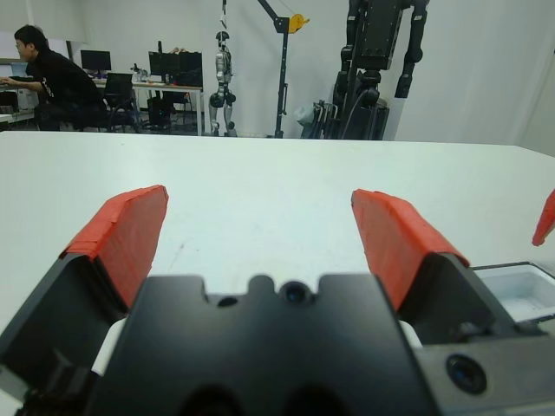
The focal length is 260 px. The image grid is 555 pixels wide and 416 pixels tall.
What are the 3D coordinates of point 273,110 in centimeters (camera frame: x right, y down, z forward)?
(14.1, -120.1, 291.3)

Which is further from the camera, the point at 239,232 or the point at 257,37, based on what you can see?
the point at 257,37

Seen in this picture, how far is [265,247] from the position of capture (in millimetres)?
235

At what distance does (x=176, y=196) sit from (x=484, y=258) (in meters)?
0.327

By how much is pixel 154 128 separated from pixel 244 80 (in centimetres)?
122.3

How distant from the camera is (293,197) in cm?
34.5

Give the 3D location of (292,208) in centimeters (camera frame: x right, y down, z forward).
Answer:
(3.8, -1.1, 31.1)

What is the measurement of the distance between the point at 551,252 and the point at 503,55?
2700 mm

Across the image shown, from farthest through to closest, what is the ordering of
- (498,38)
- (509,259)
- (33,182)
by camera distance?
(498,38) → (33,182) → (509,259)

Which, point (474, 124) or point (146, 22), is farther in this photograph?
point (146, 22)

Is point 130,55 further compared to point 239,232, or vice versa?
point 130,55

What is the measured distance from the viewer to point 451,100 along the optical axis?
216.1cm

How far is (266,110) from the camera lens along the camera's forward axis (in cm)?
292.3

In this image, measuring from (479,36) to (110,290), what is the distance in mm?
2912

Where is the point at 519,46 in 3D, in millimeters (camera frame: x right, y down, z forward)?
(2007, -1336, 1919)

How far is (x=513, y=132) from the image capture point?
2.193m

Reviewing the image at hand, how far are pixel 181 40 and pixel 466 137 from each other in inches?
126.09

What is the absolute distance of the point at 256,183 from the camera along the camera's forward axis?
1.256 ft

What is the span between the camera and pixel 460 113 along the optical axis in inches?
86.31

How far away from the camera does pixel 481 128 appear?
2219mm

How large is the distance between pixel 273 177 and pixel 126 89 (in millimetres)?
2804

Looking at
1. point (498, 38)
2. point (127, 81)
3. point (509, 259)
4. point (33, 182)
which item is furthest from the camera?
point (127, 81)

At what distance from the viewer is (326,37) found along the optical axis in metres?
2.620
